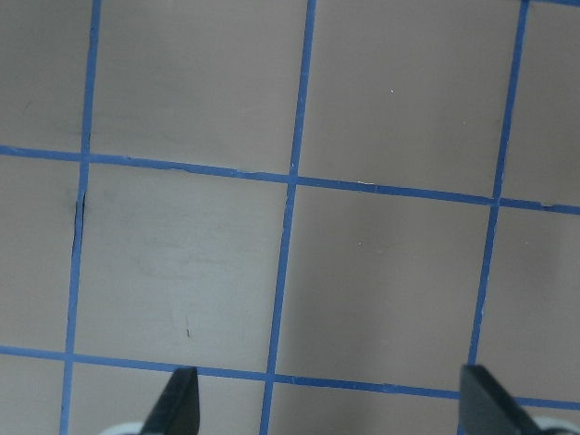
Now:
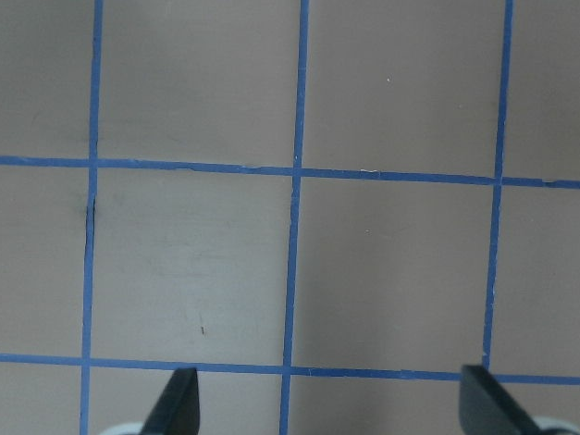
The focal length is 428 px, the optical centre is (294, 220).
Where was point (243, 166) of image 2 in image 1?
[238, 170]
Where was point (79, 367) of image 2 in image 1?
[62, 362]
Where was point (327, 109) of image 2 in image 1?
[327, 117]
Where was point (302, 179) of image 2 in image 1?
[298, 187]
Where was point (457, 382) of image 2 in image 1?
[438, 397]
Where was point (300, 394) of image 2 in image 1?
[282, 402]
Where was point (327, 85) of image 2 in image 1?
[330, 93]
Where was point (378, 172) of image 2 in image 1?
[375, 185]
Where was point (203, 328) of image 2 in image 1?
[188, 330]
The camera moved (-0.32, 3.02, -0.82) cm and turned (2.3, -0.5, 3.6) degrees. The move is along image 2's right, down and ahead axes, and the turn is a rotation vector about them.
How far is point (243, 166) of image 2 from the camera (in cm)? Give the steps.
Same point in image 1: (238, 170)
Lens distortion: small
Corrected for the turn = (238, 170) rotated by (-2.3, 0.5, -3.6) degrees = (240, 191)
Parallax in y = 191 - 166 = 25 px
Pixels from centre = 191 - 220 = -29 px
Depth = (focal length * move down - pixels from centre * move ahead) / parallax = (428 * 3.02 - (-29) * (-0.82)) / 25 = (1292.56 - 23.78) / 25 = 1268.78 / 25 = 50.8 cm
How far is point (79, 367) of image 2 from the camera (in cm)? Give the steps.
Same point in image 1: (62, 362)
Lens distortion: small
Corrected for the turn = (62, 362) rotated by (-2.3, 0.5, -3.6) degrees = (73, 395)
Parallax in y = 395 - 367 = 28 px
Pixels from centre = 395 - 220 = 175 px
Depth = (focal length * move down - pixels from centre * move ahead) / parallax = (428 * 3.02 - 175 * (-0.82)) / 28 = (1292.56 - (-143.5)) / 28 = 1436.06 / 28 = 51.3 cm
